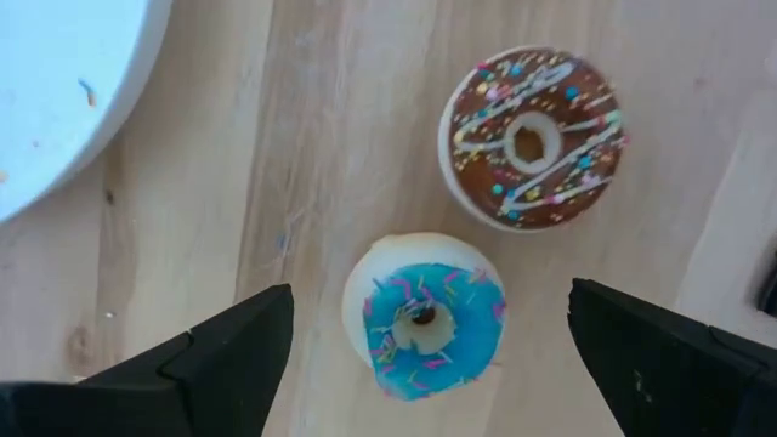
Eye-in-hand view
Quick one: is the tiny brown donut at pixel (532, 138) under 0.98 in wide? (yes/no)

no

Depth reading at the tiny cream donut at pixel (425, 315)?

It's 4.4 in away.

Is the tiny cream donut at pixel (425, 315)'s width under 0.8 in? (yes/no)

no

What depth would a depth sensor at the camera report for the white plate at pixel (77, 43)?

Looks like 4.3 in.

